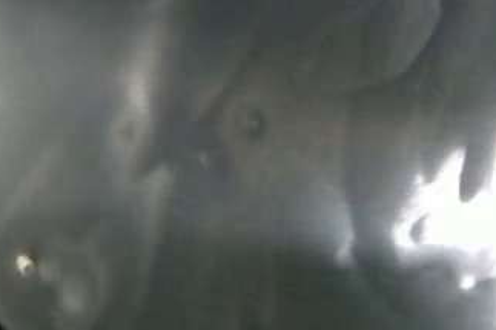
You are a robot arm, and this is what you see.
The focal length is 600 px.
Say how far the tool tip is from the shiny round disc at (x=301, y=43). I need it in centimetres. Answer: roughly 9.1 cm
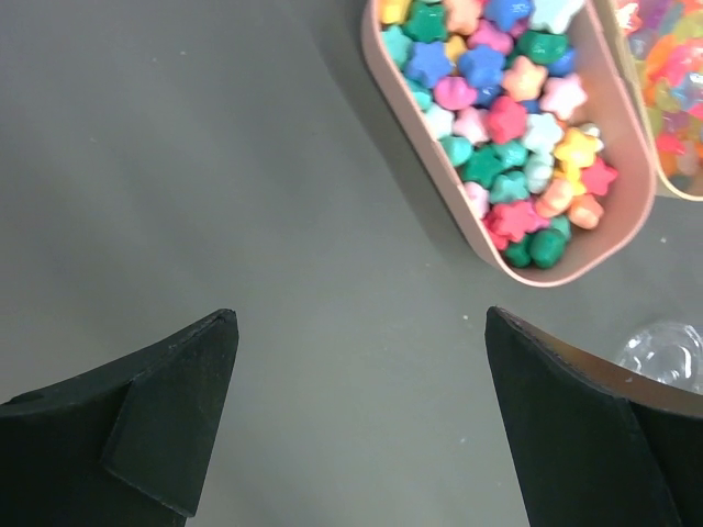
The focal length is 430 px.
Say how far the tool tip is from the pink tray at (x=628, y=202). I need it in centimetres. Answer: roughly 19.1 cm
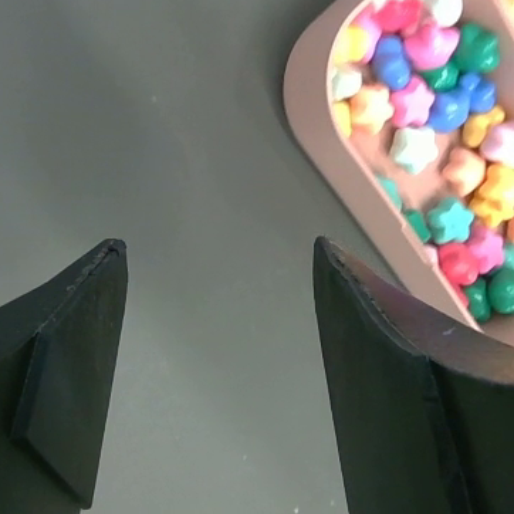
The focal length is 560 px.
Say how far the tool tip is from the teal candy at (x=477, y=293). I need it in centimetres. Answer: roughly 19.4 cm
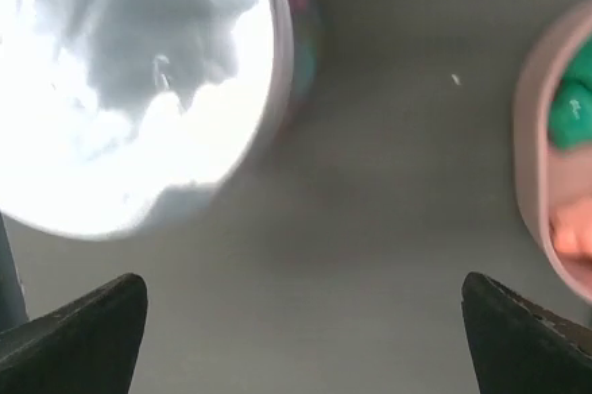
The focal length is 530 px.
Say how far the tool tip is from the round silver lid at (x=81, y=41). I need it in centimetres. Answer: roughly 8.3 cm
